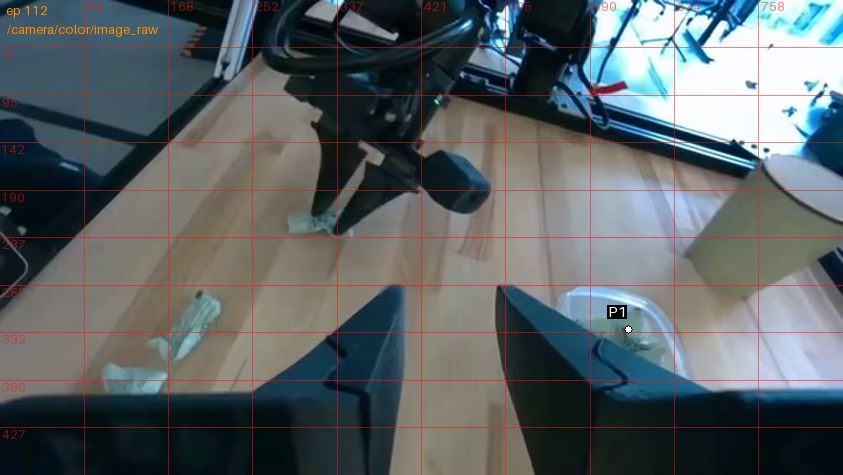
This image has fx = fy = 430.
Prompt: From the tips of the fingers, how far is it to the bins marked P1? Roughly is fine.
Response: Right now, the bins marked P1 is 233 mm from the gripper tips.

